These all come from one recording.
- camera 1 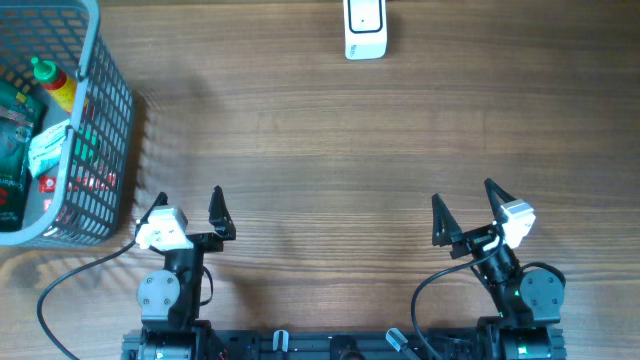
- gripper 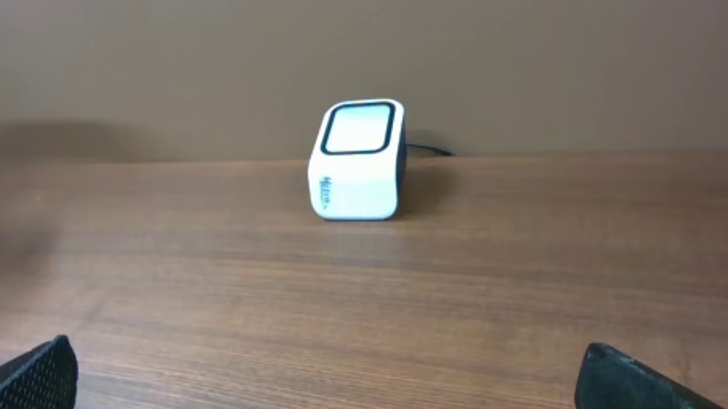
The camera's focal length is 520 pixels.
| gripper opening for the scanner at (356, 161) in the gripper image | 9.4 cm |
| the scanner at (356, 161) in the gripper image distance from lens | 50.5 cm |
